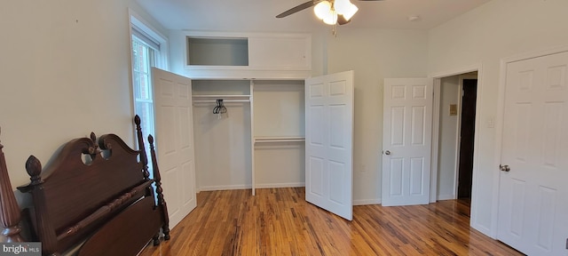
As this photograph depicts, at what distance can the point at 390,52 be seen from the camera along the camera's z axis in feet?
11.2

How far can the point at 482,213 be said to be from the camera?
270 cm

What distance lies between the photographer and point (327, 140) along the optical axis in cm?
325

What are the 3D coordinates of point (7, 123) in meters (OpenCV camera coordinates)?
(-1.51, -0.03, 1.20)

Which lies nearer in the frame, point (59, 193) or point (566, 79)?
point (59, 193)

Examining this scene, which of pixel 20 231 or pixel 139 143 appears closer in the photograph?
pixel 20 231

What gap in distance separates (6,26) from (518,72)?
13.5 ft

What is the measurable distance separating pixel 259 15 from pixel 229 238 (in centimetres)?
283

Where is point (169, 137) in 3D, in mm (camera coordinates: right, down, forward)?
(-1467, 119, 2787)

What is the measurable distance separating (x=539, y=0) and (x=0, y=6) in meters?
4.14

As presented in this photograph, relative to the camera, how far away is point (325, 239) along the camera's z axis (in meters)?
2.57

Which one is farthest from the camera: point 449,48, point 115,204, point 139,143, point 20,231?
point 449,48

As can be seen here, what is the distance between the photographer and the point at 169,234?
2.71 m

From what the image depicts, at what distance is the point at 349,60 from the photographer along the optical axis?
11.1 feet

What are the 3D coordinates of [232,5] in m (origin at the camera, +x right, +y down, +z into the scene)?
(-0.61, -1.45, 2.59)

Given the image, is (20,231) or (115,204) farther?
(115,204)

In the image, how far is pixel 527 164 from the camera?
2236mm

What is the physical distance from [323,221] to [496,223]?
198 centimetres

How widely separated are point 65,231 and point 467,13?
4511 millimetres

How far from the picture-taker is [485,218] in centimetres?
267

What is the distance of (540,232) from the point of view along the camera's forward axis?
2.13m

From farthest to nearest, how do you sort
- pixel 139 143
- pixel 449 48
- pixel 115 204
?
pixel 449 48 > pixel 139 143 > pixel 115 204

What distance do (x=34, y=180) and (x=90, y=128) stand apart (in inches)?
28.0
